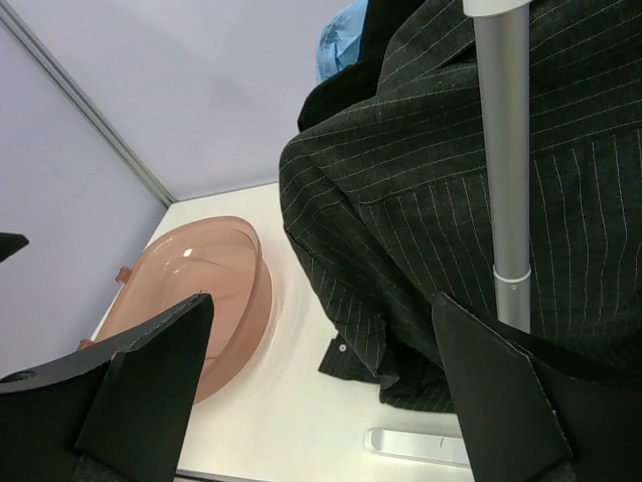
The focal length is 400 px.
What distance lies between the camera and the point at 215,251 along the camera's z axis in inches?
36.29

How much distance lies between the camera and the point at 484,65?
15.9 centimetres

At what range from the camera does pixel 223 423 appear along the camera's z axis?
2.126 feet

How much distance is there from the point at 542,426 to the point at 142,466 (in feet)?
0.293

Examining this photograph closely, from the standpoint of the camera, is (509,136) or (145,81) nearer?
(509,136)

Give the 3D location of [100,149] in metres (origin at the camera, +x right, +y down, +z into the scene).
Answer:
(-0.593, -0.246, 1.059)

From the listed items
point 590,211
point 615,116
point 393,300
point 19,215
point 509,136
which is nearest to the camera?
point 509,136

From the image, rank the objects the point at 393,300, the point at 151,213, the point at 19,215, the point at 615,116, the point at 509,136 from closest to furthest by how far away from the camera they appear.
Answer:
the point at 509,136, the point at 615,116, the point at 393,300, the point at 19,215, the point at 151,213

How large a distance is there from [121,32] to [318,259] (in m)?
0.816

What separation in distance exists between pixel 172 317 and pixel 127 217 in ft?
3.712

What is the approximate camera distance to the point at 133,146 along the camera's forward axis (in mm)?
1117

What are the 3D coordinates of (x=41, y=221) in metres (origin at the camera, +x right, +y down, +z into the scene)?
(-0.641, -0.044, 0.902)

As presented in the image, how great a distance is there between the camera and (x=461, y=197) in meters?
0.271

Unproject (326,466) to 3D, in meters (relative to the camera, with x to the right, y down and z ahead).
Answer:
(0.008, 0.315, 0.543)

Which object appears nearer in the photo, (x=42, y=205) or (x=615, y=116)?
(x=615, y=116)

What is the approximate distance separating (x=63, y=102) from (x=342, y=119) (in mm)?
1007

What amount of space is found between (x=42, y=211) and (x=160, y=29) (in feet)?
1.611

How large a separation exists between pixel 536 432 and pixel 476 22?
0.144m

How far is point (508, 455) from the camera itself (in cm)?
8.8

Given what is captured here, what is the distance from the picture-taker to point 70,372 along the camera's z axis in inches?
2.83

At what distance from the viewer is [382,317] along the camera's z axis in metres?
0.410

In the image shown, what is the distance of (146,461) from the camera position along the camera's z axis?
0.095m

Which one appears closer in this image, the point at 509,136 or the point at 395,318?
the point at 509,136
